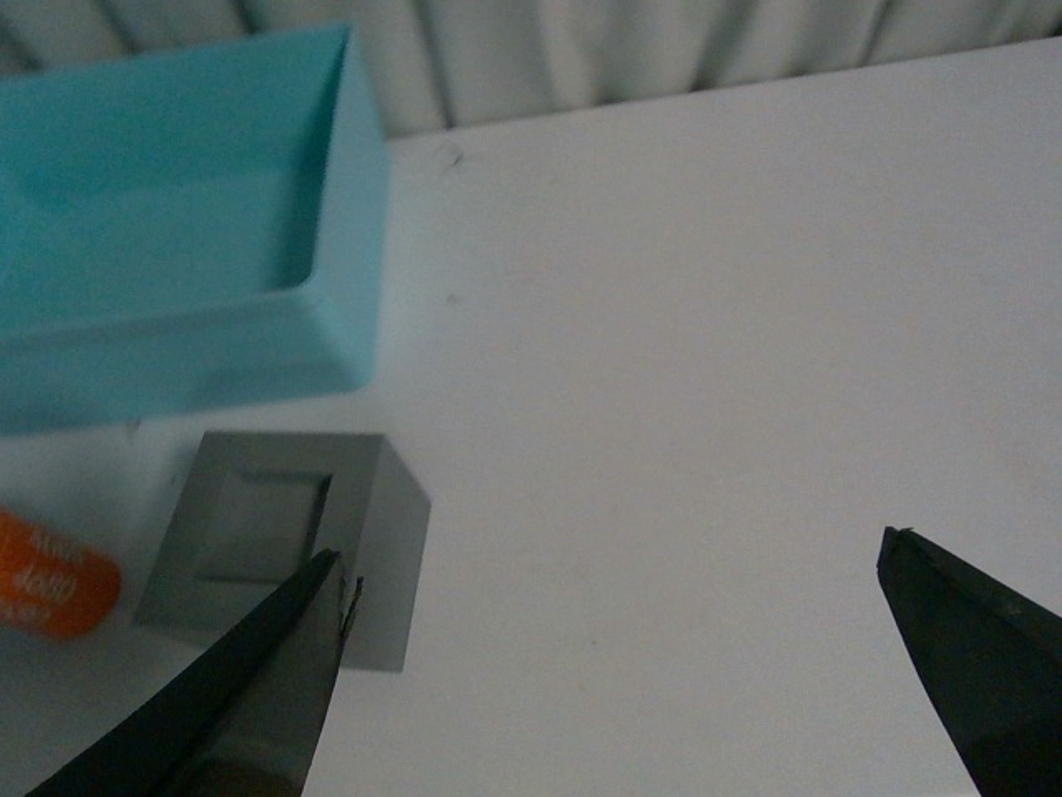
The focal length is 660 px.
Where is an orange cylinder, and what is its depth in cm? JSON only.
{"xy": [50, 581], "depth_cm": 31.5}
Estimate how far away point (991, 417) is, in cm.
34.4
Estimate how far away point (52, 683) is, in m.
0.339
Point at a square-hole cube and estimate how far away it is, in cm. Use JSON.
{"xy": [284, 538], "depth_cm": 28.4}
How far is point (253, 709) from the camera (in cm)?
7.3
